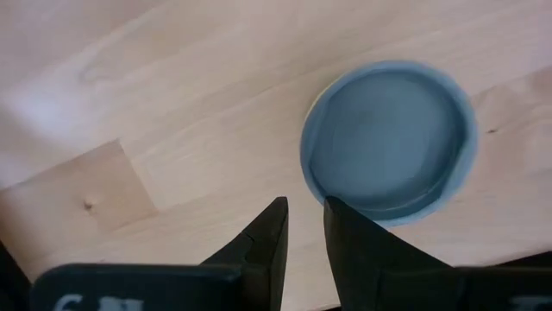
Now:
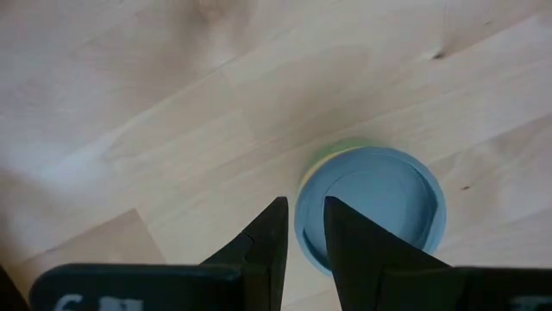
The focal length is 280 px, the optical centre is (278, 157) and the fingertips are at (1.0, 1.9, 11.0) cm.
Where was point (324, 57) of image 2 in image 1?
out of view
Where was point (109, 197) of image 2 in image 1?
[88, 124]
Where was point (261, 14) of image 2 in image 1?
out of view
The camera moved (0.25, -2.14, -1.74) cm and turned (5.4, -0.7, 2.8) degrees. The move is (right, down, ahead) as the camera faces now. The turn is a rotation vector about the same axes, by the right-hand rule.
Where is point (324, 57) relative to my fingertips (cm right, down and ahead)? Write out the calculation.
Same point in image 1: out of view, so can't triangulate
Depth ≈ 13.9 cm
Right of the camera = (x − centre x) × depth ÷ focal length = (324 − 278) × 13.9 ÷ 280 = 2.3 cm
Down from the camera = (y − centre y) × depth ÷ focal length = (57 − 157) × 13.9 ÷ 280 = -5.0 cm
From the fingertips = (right, down, depth) − fingertips = (2.3, -5.0, 13.9) − (1.0, 1.9, 11.0) = (1.3, -6.9, 2.9) cm
Between the fingers? no
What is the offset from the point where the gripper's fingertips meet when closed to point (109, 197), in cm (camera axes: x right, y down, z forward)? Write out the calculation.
Same point in image 1: (88, 124)
Lens distortion: small
Without the rotation = (88, 124) rotated by (-5.4, 0.7, -2.8) degrees = (93, 160)
Parallax in y = 160 − 197 = -37 px
Pixels from centre = 160 − 157 = 3 px
Depth = (focal length × move down − pixels from centre × move ahead) ÷ parallax = (280 × (-2.14) − 3 × (-1.74)) ÷ (-37) = (-599.2 − (-5.22)) ÷ (-37) = -593.98 ÷ (-37) = 16.1 cm
Right of the camera = (x − centre x) × depth ÷ focal length = (109 − 278) × 16.1 ÷ 280 = -9.7 cm
Down from the camera = (y − centre y) × depth ÷ focal length = (197 − 157) × 16.1 ÷ 280 = 2.3 cm
From the fingertips = (right, down, depth) − fingertips = (-9.7, 2.3, 16.1) − (1.0, 1.9, 11.0) = (-10.7, 0.4, 5.1) cm
Between the fingers? no
